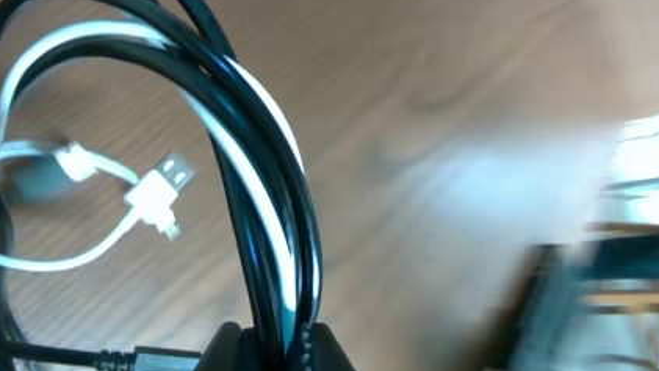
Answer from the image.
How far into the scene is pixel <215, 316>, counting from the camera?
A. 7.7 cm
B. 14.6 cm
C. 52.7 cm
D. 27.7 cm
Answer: D
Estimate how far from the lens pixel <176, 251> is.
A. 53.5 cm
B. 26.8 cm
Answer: B
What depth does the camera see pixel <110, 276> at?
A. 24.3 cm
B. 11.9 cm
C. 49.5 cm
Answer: A
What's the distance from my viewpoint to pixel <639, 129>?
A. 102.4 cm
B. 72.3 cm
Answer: B
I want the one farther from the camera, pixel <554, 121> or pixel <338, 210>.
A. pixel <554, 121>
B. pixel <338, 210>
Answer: A
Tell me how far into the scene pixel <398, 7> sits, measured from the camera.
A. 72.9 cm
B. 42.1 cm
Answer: B
